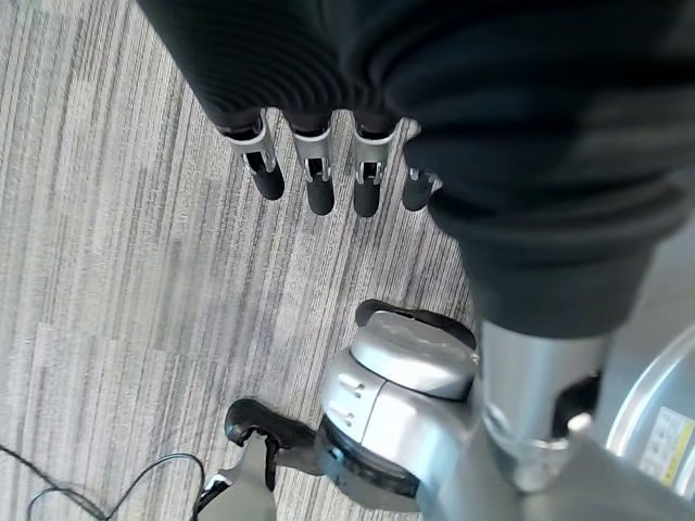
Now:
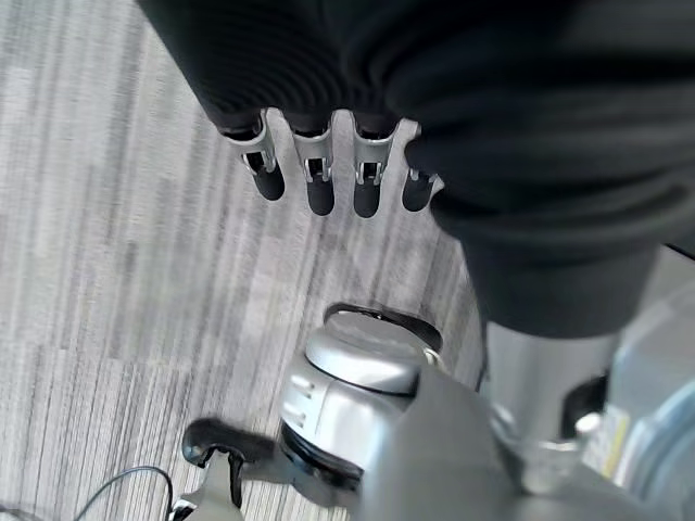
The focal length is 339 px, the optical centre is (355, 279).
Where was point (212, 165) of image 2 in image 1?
hidden
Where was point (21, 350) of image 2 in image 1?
[76, 339]
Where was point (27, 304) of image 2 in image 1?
[84, 296]
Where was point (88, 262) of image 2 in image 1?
[139, 258]
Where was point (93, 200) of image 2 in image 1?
[145, 200]
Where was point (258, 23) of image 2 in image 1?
on the gripper
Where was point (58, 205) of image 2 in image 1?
[113, 206]
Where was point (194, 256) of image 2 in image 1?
[233, 253]
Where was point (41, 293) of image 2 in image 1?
[97, 286]
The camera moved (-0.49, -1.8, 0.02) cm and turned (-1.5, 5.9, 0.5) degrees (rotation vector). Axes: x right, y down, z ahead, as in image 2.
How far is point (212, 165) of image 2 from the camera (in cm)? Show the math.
Match in image 1: hidden, so can't triangulate
Depth: about 48.1 cm
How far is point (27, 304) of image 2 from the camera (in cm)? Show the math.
Match in image 1: (84, 296)
Lens distortion: small
Without the rotation = (84, 296) rotated by (1.5, -5.9, -0.5) degrees = (22, 291)
Disparity in y = 291 - 304 = -13 px
Pixels from centre = 291 - 279 = 12 px
Depth = (focal length * move down - pixels from centre * move ahead) / disparity = (339 * (-1.8) - 12 * 0.02) / (-13) = (-610.2 - 0.24) / (-13) = -610.44 / (-13) = 47.0 cm
